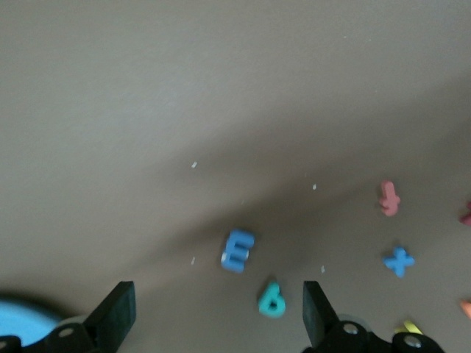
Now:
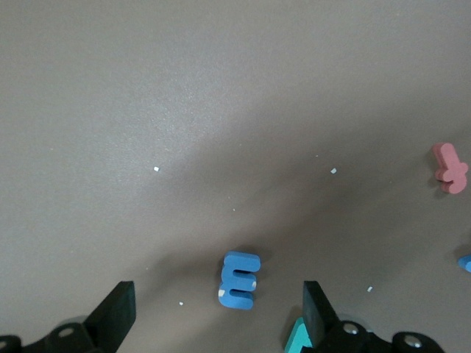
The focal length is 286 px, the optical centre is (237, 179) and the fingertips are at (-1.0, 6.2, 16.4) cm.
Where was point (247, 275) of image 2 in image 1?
[243, 248]
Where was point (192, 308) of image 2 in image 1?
[200, 267]
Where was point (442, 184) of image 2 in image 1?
[382, 208]
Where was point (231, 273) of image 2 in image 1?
[233, 246]
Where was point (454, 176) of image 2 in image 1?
[390, 204]
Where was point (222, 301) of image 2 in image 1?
[223, 265]
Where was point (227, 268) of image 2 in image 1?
[231, 241]
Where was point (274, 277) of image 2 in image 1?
[260, 252]
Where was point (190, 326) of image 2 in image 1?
[197, 279]
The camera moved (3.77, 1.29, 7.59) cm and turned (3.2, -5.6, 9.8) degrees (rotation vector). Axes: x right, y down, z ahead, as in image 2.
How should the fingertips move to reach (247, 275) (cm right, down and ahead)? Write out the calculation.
Same point in image 1: (243, 248)
Lens distortion: small
Corrected for the turn = (243, 248) rotated by (-3.2, 5.6, -9.8) degrees = (285, 261)
Parallax in x = 285 - 247 = 38 px
Pixels from centre = 285 - 237 = 48 px
Depth = (focal length · move right - pixels from centre · move ahead) / parallax = (286 · 3.77 - 48 · 7.59) / 38 = (1078.22 - 364.32) / 38 = 713.9 / 38 = 18.8 cm
Right of the camera = (x - centre x) · depth / focal length = (247 - 237) · 18.8 / 286 = 0.7 cm
Down from the camera = (y - centre y) · depth / focal length = (275 - 179) · 18.8 / 286 = 6.3 cm
From the fingertips = (right, down, depth) - fingertips = (0.7, 6.3, 18.8) - (-1.0, 6.2, 16.4) = (1.7, 0.1, 2.4) cm
Between the fingers? no
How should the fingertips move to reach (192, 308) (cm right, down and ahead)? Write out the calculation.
Same point in image 1: (200, 267)
Lens distortion: small
Corrected for the turn = (200, 267) rotated by (-3.2, 5.6, -9.8) degrees = (245, 287)
Parallax in x = 245 - 192 = 53 px
Pixels from centre = 245 - 237 = 8 px
Depth = (focal length · move right - pixels from centre · move ahead) / parallax = (286 · 3.77 - 8 · 7.59) / 53 = (1078.22 - 60.72) / 53 = 1017.5 / 53 = 19.2 cm
Right of the camera = (x - centre x) · depth / focal length = (192 - 237) · 19.2 / 286 = -3.0 cm
Down from the camera = (y - centre y) · depth / focal length = (308 - 179) · 19.2 / 286 = 8.7 cm
From the fingertips = (right, down, depth) - fingertips = (-3.0, 8.7, 19.2) - (-1.0, 6.2, 16.4) = (-2.0, 2.5, 2.8) cm
Between the fingers? no
